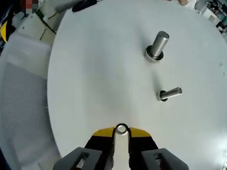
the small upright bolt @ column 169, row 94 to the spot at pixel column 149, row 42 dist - 13.0 cm.
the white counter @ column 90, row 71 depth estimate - 16.9 cm.
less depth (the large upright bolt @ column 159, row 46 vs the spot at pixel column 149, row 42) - The large upright bolt @ column 159, row 46.
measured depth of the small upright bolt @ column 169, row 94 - 10.8 cm.
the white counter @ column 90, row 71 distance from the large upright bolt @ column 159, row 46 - 13.2 cm.
